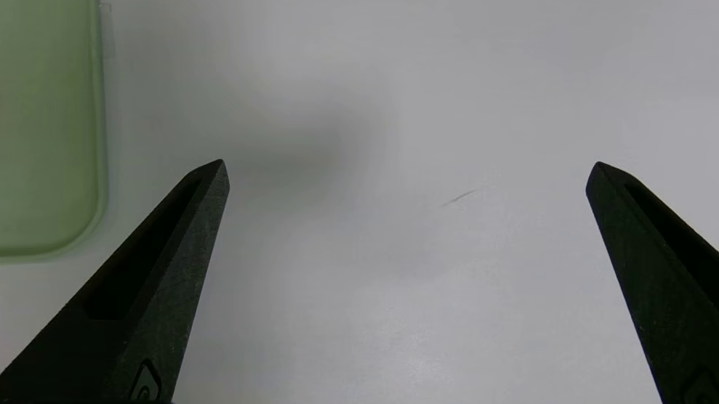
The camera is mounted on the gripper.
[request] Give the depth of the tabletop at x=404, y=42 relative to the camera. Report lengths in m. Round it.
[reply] I'd estimate 0.28 m.
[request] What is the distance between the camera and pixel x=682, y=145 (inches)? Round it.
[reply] Estimated at 12 in.
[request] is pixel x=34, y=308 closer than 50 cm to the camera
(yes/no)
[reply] yes
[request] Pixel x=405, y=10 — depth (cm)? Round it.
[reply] Pixel x=405, y=10 sits about 28 cm away.
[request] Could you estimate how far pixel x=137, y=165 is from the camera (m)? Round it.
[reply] The camera is 0.26 m from pixel x=137, y=165.
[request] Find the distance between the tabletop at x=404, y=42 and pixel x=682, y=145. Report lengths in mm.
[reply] About 195 mm.
